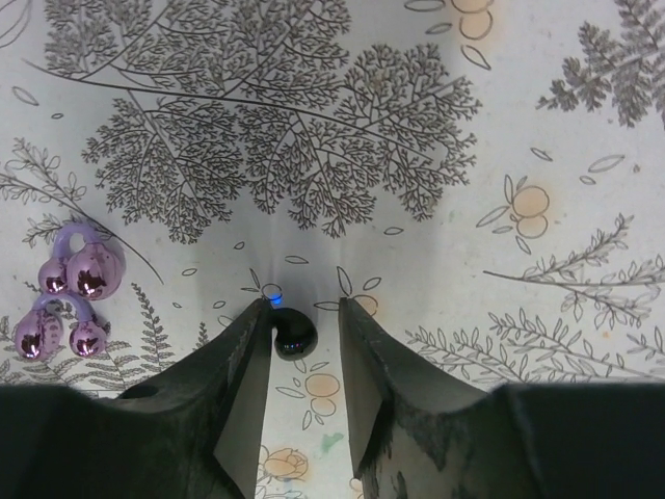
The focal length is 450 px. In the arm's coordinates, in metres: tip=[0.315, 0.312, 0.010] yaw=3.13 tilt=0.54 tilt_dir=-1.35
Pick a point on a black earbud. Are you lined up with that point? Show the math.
Black earbud: pixel (294, 332)
Going straight down, the gripper lands at: (307, 302)
Error right in the picture ≈ -0.004 m
Error up in the picture ≈ -0.011 m
Picture right, in the arm's axes = (cos(yaw), sin(yaw)) = (cos(3.13), sin(3.13)) = (-1.000, 0.012)
Picture up, in the arm's axes = (-sin(yaw), cos(yaw)) = (-0.012, -1.000)
Move = error right * picture right + error up * picture up = -0.004 * (-1.000, 0.012) + (-0.011) * (-0.012, -1.000) = (0.004, 0.011) m
Target = tip + move = (0.315, 0.312) + (0.004, 0.011) = (0.319, 0.323) m
Distance to move = sqrt(0.004^2 + 0.011^2) = 0.012 m
Lined up (within 0.02 m)? 0.012 < 0.02, so yes
